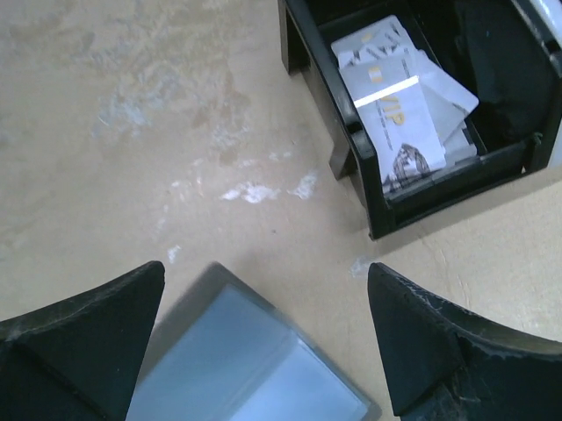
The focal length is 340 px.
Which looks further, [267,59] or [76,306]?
[267,59]

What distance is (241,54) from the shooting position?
269 millimetres

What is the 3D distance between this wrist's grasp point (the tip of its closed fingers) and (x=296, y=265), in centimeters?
9.4

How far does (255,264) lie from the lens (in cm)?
24.1

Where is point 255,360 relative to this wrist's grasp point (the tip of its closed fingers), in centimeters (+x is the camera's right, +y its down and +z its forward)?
(-1.0, 6.5, 6.1)

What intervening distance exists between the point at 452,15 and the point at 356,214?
0.497ft

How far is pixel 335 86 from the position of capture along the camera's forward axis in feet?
0.58

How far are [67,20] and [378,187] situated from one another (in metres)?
0.29

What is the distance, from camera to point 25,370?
0.220ft

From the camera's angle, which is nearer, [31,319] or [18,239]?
[31,319]

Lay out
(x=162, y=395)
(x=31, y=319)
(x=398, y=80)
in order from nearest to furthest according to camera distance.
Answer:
(x=31, y=319), (x=162, y=395), (x=398, y=80)

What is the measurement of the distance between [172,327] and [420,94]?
0.21 meters

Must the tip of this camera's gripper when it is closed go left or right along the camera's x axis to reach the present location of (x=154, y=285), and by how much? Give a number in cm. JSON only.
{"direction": "left", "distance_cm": 4.3}

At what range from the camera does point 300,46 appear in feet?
0.75

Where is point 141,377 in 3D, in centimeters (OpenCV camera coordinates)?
(-7.5, 8.6, 17.7)

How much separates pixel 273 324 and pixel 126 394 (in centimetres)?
10.7

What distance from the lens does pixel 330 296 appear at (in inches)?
9.28

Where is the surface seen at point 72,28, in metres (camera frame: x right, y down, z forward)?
(-0.177, -0.154, 0.280)

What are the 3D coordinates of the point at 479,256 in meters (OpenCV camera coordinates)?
(0.135, 0.030, 0.235)

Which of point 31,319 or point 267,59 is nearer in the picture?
point 31,319

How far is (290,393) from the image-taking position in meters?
0.21

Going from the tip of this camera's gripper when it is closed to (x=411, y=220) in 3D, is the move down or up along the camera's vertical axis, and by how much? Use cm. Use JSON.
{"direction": "up", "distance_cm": 2.1}

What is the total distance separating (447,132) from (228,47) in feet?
0.58

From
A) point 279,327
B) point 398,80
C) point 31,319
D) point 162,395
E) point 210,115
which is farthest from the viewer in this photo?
point 210,115

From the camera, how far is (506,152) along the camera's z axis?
0.20m

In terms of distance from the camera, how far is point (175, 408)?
0.19 metres

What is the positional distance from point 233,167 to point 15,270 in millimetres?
177
